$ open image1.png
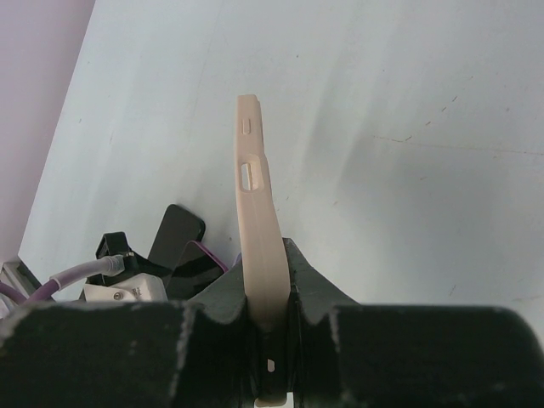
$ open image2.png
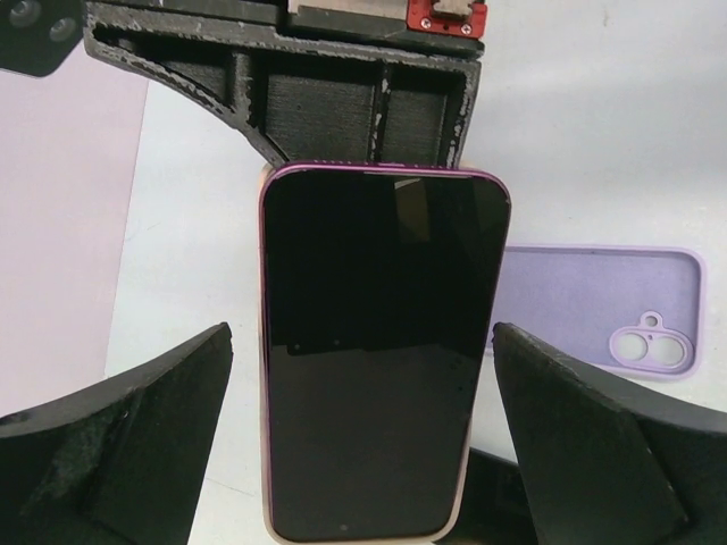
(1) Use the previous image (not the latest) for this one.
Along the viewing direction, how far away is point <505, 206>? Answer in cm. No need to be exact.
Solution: 24
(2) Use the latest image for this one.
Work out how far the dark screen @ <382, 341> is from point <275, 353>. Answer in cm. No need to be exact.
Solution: 3
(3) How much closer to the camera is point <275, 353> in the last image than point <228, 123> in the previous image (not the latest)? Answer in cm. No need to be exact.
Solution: 28
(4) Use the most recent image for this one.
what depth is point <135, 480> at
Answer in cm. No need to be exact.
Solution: 9
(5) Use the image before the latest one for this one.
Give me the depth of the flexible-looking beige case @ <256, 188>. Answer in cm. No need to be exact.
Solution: 12
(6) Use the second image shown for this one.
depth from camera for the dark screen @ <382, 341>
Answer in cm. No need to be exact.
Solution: 13
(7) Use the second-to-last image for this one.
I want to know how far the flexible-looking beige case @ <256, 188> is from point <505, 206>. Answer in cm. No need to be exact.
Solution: 21
